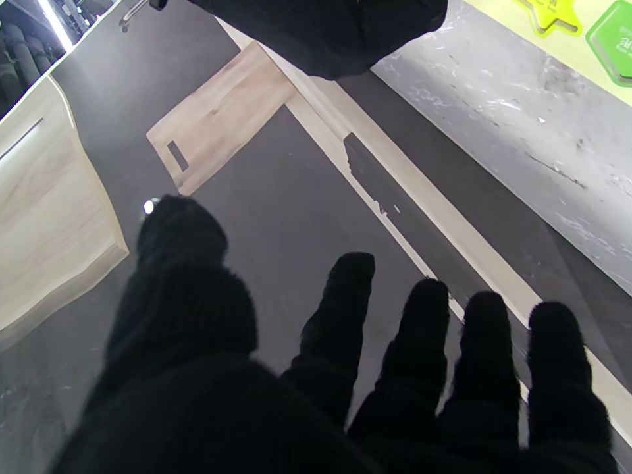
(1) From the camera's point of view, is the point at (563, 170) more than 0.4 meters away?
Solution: No
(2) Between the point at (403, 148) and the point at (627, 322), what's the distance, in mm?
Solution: ~373 millimeters
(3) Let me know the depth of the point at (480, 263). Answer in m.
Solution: ~0.473 meters
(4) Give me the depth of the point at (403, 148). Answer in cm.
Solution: ~55.8 centimeters
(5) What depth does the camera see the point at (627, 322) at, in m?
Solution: ~0.380 meters
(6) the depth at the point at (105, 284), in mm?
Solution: ~683 millimeters
